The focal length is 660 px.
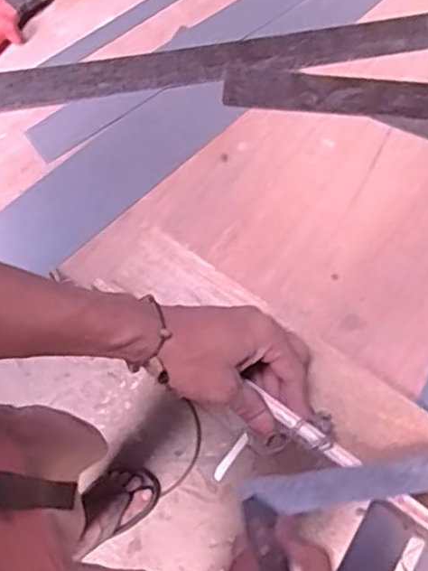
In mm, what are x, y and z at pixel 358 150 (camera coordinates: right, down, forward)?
(140, -132, 640)

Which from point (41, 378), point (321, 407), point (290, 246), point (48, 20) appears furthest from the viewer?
point (41, 378)

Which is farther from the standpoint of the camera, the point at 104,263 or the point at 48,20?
the point at 48,20

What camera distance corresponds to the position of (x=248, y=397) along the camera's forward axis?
20.06 inches

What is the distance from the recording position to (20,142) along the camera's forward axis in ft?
2.08

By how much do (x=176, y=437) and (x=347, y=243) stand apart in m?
0.87

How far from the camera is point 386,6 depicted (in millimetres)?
696

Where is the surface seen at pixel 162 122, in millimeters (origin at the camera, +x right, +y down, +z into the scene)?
(-51, -163, 644)

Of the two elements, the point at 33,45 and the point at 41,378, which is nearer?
the point at 33,45

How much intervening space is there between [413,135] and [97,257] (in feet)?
1.08

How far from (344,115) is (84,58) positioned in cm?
27.2

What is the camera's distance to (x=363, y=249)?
609 mm

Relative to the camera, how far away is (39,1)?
67.9cm

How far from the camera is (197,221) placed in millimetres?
611

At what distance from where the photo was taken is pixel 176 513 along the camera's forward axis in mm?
1338

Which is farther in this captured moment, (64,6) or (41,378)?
(41,378)

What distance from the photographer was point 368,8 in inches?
27.35

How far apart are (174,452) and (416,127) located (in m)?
0.92

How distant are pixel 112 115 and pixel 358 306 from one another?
0.30 m

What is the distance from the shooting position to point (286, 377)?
19.89 inches

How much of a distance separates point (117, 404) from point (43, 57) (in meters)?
0.87

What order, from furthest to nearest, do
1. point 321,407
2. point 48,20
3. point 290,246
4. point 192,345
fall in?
point 48,20 > point 290,246 > point 321,407 > point 192,345

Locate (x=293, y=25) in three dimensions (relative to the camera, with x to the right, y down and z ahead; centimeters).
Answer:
(8.5, -27.7, 68.9)
